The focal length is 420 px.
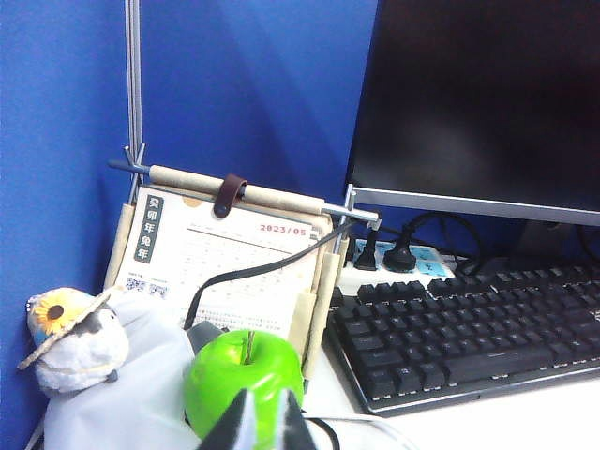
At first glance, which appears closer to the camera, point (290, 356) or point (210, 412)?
point (210, 412)

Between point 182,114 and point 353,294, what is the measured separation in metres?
0.30

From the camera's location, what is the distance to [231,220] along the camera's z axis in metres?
0.37

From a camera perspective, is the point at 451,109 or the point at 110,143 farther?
the point at 110,143

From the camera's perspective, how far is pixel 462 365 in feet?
1.21

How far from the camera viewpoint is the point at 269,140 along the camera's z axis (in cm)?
54.2

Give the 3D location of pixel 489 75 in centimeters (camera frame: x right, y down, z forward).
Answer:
(16.0, -13.3, 37.7)

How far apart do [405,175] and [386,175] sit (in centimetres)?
1.9

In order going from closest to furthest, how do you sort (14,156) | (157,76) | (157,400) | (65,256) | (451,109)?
1. (14,156)
2. (157,400)
3. (65,256)
4. (451,109)
5. (157,76)

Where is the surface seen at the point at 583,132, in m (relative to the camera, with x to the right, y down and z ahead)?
(0.265, -0.090, 0.410)

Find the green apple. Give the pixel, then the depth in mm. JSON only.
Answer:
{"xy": [239, 376], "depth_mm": 268}

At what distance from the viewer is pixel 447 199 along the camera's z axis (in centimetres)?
42.7

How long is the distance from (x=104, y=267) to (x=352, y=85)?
35.0 centimetres

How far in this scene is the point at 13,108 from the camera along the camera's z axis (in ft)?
0.82

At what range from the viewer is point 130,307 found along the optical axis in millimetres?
338

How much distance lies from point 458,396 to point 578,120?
0.28m

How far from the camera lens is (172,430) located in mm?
267

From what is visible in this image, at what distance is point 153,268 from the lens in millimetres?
372
